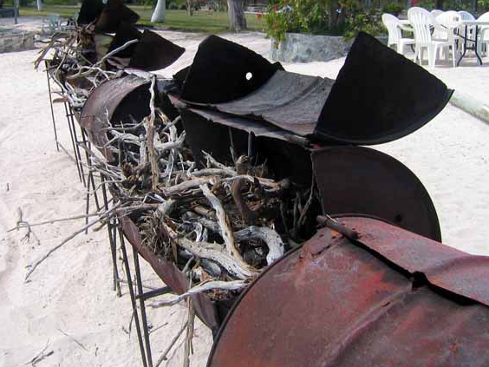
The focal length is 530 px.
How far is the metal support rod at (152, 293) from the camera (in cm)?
277.7
